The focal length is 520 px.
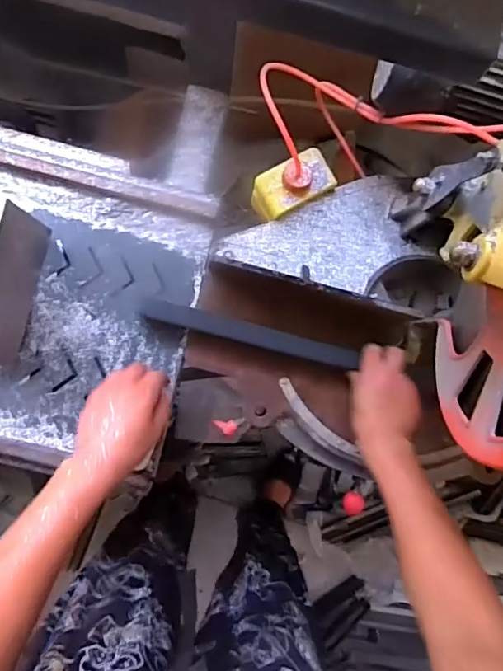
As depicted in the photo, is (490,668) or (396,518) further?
(396,518)

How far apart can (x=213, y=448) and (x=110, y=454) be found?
90.9 cm

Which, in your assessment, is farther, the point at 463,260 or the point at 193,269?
the point at 193,269

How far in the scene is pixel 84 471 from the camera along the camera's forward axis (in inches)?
18.70

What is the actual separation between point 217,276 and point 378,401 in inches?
10.22

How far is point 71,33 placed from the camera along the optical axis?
1.309 metres

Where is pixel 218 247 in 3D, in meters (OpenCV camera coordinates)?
(-0.045, -0.118, 0.703)

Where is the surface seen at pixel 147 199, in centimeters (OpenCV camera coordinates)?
(-13.9, -18.1, 69.6)

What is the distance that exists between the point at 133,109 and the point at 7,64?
383mm

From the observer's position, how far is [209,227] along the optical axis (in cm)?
71.2

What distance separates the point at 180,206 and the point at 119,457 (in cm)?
34.8

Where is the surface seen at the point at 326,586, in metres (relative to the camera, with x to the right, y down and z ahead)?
(0.200, 0.667, 1.389)

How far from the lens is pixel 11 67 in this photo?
1.298 metres

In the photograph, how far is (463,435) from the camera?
1.509 ft

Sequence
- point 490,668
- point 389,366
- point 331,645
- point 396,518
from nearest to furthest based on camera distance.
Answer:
point 490,668 < point 396,518 < point 389,366 < point 331,645

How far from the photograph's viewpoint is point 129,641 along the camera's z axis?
22.62 inches

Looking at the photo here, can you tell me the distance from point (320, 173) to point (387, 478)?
39.9 centimetres

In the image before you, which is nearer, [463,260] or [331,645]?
[463,260]

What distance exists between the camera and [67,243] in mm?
696

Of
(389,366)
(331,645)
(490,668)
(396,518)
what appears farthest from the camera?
(331,645)

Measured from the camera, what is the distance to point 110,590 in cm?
70.3

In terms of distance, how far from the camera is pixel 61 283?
2.282ft

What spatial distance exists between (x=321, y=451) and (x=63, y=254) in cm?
43.5
